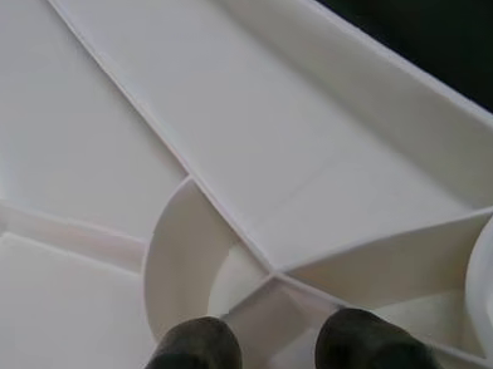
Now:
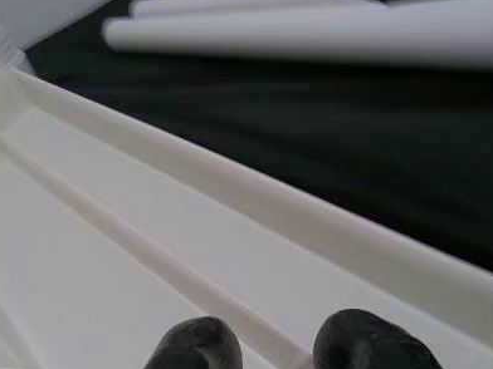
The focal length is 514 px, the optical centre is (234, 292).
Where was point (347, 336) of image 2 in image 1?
on the gripper
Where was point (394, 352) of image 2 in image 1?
on the gripper
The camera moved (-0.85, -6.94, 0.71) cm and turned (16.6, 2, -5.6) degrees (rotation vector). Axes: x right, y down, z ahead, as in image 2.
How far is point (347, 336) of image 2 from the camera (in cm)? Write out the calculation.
Match in image 1: it moves with the camera, so can't triangulate
Depth ≈ 8.7 cm
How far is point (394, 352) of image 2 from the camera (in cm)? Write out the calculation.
Match in image 1: it moves with the camera, so can't triangulate
Depth ≈ 7.5 cm
